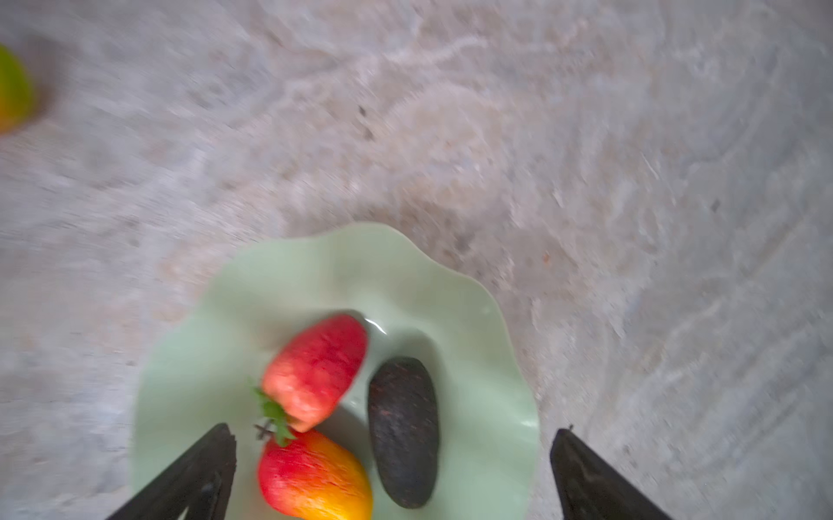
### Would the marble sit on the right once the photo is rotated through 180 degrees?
no

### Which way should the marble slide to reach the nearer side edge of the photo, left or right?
right

